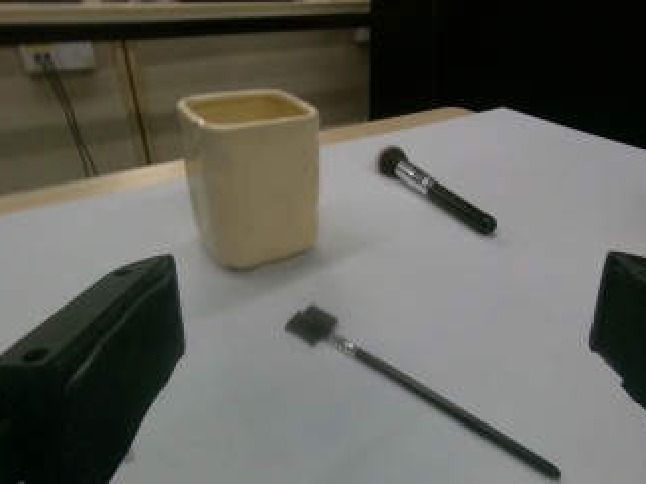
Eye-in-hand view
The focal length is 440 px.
Compared with the thick black makeup brush @ [439, 192], is the thin black brush @ [418, 390] closer to the camera? (Y/N)
Answer: Y
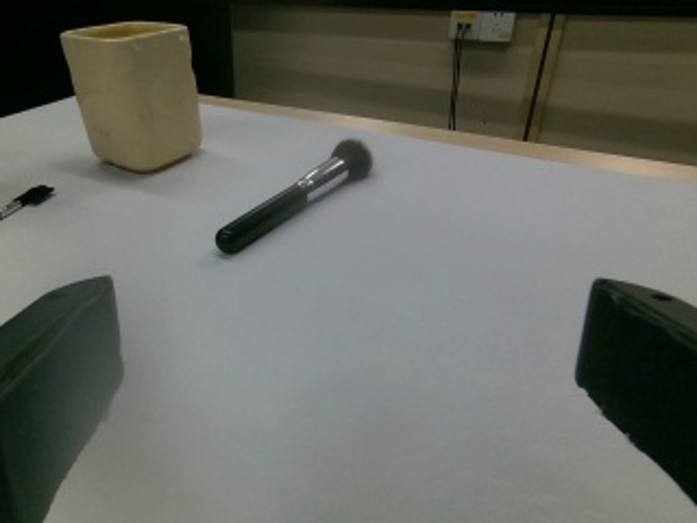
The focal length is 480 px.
Compared with the cream cup @ [133, 96], is the white table @ [454, 327] closer to the camera? (Y/N)
Answer: Y
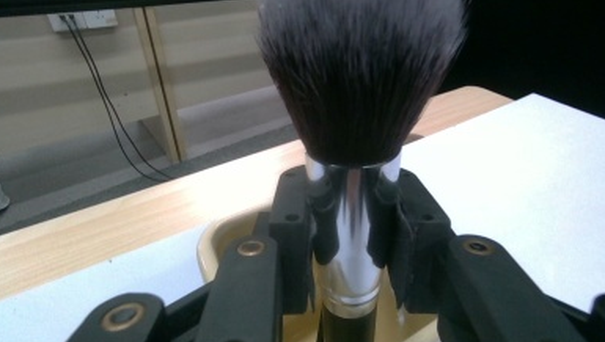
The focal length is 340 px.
Compared with the point at [98, 38], is the makeup brush @ [355, 132] closer to the camera? (Y/N)
Answer: Y
